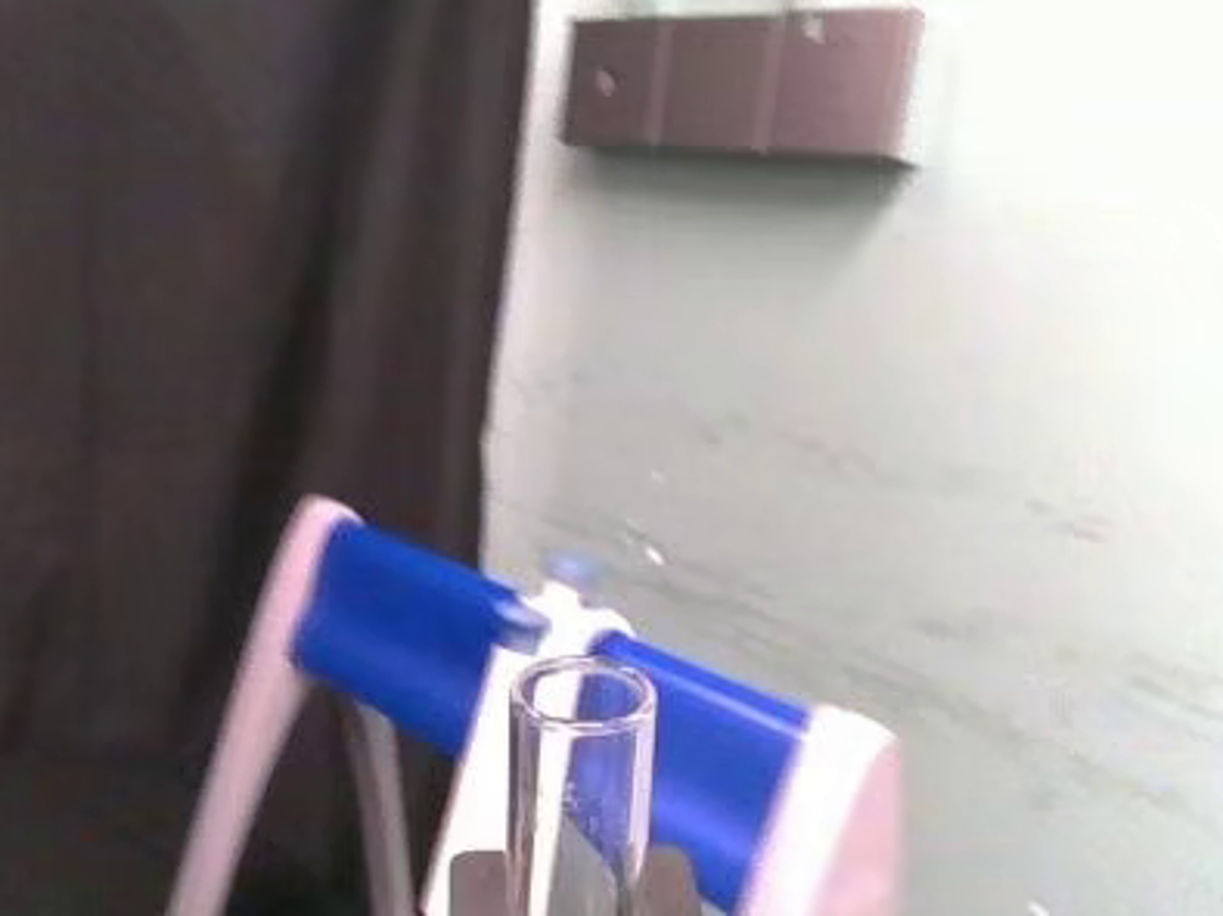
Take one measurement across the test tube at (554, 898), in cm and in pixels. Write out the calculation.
Actual span ≈ 1.4 cm
Endpoints: (509, 898), (636, 899)
Span in pixels = √((636 - 509)² + (899 - 898)²) = 127 px
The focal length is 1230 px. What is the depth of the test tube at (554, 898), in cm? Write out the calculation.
Distance = focal length × actual span / span in pixels = 1230 × 1.4 / 127 = 13.6 cm
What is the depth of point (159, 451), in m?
0.878
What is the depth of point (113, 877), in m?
0.736
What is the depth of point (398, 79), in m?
0.873
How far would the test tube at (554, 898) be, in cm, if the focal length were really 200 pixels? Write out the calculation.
Distance = focal length × actual span / span in pixels = 200 × 1.4 / 127 = 2.2 cm
